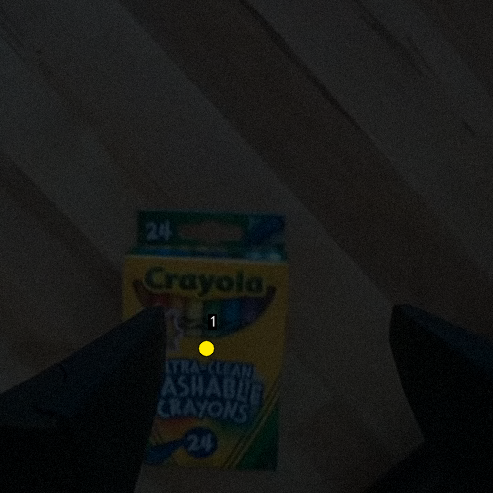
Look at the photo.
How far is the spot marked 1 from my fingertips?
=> 9 cm
